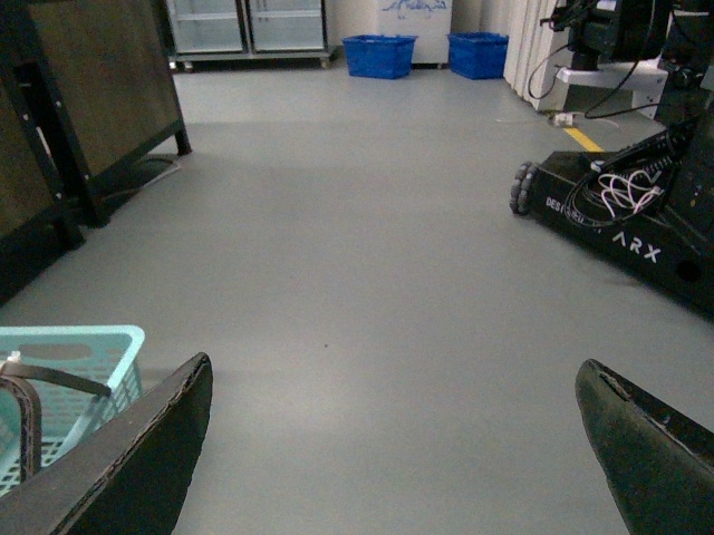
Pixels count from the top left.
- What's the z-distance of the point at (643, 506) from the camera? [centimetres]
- 7.9 cm.
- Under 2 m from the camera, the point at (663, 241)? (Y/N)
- Y.
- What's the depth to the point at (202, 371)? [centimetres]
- 9.2 cm.
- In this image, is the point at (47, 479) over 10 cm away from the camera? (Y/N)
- N.
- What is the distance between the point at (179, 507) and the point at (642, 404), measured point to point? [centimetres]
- 8.9 cm.
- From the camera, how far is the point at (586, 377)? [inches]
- 3.8 in.
